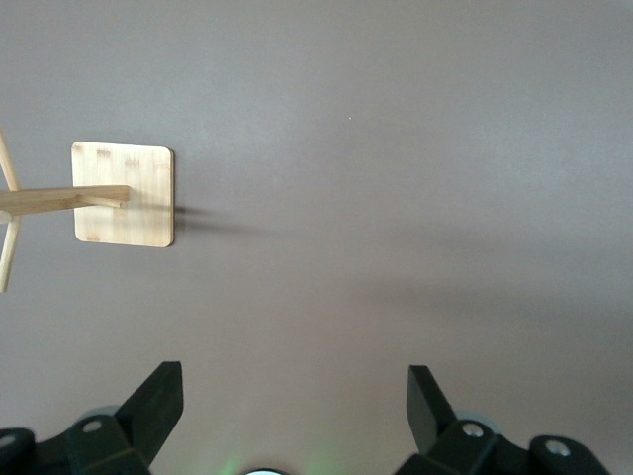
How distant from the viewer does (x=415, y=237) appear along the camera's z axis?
2.026 feet

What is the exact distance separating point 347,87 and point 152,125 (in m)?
0.311

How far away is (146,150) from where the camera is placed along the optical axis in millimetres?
599

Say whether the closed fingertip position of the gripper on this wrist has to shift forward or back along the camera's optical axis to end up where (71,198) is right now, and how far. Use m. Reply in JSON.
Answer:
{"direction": "forward", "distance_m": 0.306}

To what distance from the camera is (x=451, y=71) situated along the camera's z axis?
57.4cm

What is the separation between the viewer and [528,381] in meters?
0.653

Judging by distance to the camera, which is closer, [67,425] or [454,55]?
[454,55]

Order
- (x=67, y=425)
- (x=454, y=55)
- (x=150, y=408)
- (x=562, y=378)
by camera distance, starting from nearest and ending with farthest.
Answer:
1. (x=150, y=408)
2. (x=454, y=55)
3. (x=562, y=378)
4. (x=67, y=425)

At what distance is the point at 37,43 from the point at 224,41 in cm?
29.1

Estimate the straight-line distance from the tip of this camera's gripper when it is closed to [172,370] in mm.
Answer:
52

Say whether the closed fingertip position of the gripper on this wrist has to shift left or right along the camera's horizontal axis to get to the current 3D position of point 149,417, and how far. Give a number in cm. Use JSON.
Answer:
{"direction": "left", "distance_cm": 4.5}

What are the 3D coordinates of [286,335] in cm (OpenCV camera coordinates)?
(-5.7, 16.1, 65.4)

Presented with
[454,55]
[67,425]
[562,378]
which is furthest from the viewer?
[67,425]

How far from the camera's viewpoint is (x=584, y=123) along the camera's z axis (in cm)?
58.0

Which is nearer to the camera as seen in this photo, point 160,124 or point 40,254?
point 160,124

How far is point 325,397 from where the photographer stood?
67.1 centimetres

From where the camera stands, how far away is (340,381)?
0.665 m

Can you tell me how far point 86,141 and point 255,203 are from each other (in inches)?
11.38

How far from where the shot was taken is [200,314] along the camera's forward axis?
65.3 centimetres

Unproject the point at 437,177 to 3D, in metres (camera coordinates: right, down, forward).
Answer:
(0.185, -0.101, 0.601)

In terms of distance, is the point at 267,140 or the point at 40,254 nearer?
the point at 267,140

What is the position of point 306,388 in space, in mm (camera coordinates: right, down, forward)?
(-24, 257, 669)

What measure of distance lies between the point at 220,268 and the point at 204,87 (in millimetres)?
288

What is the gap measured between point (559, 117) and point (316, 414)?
627 millimetres

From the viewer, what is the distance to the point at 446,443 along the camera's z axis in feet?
0.326

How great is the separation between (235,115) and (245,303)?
305mm

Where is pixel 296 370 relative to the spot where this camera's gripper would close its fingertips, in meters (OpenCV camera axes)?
(-0.030, 0.161, 0.500)
